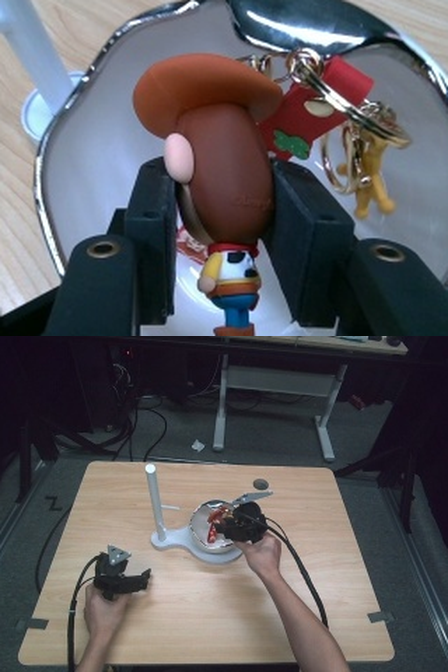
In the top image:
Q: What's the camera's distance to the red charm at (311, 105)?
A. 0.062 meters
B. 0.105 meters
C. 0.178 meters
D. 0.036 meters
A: B.
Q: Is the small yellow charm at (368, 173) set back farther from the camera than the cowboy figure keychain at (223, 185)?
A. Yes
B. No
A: A.
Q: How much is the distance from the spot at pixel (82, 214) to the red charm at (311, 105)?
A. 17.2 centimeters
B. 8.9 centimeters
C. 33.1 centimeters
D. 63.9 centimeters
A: B.
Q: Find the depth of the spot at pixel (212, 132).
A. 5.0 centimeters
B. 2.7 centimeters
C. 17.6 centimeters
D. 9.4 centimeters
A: D.
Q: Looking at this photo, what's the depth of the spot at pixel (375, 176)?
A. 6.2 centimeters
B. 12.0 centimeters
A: B.
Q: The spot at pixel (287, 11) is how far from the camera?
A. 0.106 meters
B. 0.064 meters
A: A.
